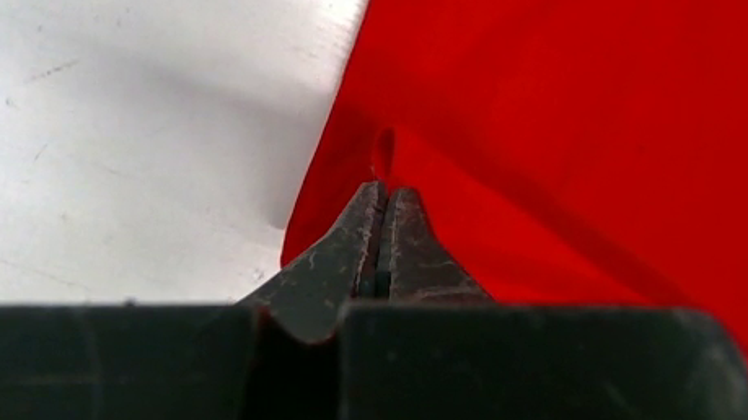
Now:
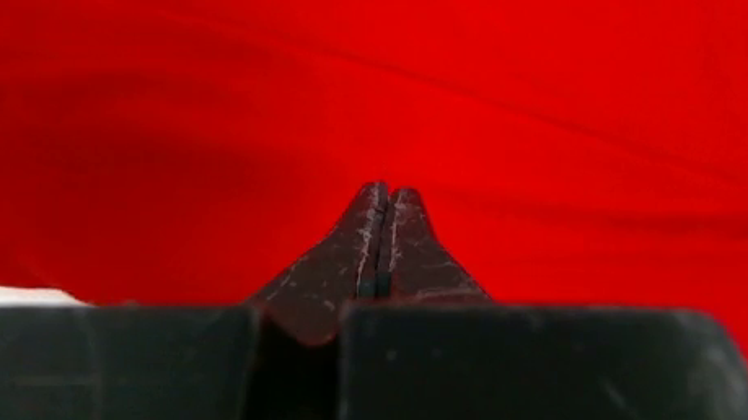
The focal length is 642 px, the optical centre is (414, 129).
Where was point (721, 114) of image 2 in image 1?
out of view
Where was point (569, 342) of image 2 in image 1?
on the gripper
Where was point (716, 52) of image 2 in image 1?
out of view
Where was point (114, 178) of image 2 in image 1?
[475, 163]
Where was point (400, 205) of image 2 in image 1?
on the gripper
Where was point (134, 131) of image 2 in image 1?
[504, 121]
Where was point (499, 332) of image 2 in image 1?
on the gripper
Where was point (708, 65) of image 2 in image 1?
out of view
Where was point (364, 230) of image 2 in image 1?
on the gripper
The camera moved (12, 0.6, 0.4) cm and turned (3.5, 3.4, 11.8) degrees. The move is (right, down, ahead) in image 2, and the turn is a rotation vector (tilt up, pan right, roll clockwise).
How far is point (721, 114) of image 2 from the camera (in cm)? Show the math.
Same point in image 1: out of view, so can't triangulate
Depth ≈ 28.7 cm
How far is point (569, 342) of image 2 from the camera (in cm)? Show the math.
Same point in image 1: it moves with the camera, so can't triangulate
Depth ≈ 3.4 cm
